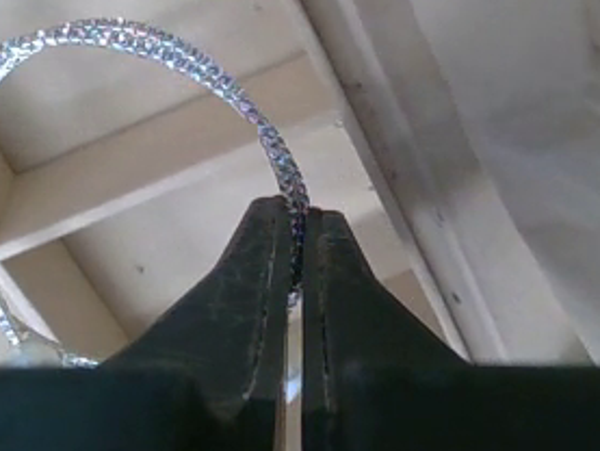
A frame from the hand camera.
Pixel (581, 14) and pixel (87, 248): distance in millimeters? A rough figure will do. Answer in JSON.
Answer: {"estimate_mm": 149}
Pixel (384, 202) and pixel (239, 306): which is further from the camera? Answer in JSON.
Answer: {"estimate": "pixel (384, 202)"}
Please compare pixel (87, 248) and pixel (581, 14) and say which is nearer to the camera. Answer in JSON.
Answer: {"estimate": "pixel (581, 14)"}
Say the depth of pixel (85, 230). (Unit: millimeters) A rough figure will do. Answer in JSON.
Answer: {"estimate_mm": 210}
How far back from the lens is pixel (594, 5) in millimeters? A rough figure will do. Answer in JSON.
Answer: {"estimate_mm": 91}
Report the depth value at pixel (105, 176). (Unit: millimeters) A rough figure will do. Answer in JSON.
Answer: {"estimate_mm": 183}
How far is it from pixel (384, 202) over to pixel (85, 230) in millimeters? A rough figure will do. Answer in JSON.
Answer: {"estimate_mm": 91}
